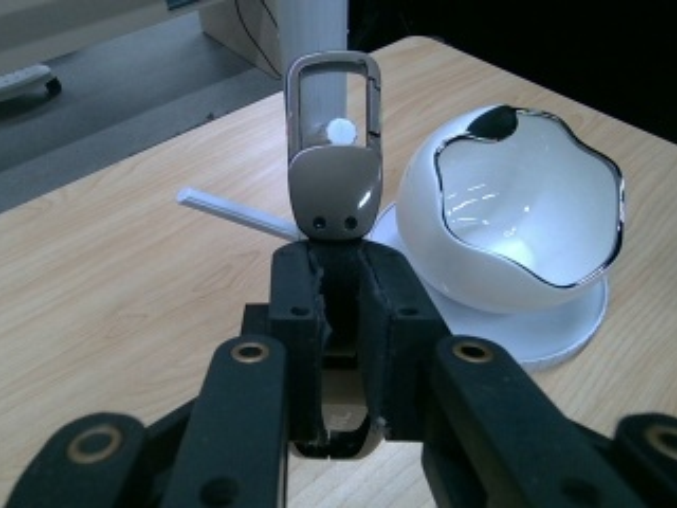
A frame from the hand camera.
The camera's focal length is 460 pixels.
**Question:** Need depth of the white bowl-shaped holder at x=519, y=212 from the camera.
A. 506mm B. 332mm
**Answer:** B

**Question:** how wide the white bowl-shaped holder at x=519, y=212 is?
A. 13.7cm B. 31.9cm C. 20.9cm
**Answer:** A

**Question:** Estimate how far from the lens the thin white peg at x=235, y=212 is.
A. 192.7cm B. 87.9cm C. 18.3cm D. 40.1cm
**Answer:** C

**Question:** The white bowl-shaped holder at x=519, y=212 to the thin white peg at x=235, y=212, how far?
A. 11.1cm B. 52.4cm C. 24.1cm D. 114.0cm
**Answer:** C

